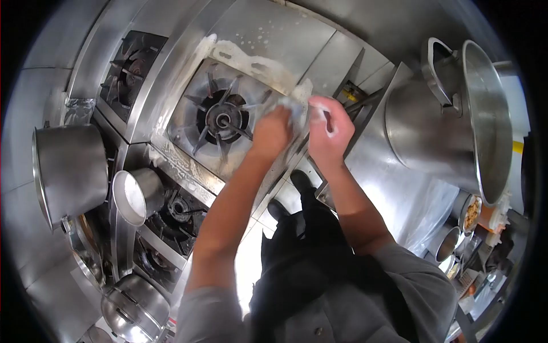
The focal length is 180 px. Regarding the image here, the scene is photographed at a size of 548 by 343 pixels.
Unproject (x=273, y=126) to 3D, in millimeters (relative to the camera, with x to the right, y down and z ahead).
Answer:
(12, -107, 370)

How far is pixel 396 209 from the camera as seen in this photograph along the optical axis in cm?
37.0

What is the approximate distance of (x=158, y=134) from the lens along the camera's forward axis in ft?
1.707

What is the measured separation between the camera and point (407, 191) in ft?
1.165

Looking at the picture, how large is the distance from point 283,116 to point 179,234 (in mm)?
594

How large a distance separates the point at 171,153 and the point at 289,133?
398mm

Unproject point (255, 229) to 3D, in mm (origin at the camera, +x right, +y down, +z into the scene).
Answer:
(-97, 415, 1326)

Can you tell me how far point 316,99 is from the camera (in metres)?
0.231

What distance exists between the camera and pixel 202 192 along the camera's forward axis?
1.774 feet

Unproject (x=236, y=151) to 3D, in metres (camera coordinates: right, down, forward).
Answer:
(-0.090, -0.074, 0.508)

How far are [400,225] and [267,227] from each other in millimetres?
1044

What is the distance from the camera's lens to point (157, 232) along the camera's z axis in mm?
604

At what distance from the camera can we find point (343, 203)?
0.312m

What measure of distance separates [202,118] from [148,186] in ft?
0.966

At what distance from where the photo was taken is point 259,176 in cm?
37.2

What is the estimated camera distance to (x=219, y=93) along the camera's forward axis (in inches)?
20.44
